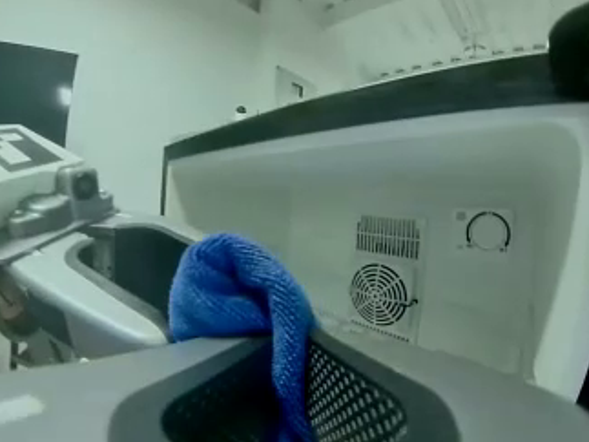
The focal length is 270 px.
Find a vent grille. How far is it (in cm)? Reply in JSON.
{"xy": [392, 238], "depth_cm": 33.7}
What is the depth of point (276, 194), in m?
0.444
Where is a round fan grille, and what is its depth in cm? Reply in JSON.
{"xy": [382, 300], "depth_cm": 32.7}
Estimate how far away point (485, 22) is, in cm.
210.8
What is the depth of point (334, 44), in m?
2.584
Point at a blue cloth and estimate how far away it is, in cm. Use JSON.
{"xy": [230, 289], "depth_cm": 9.5}
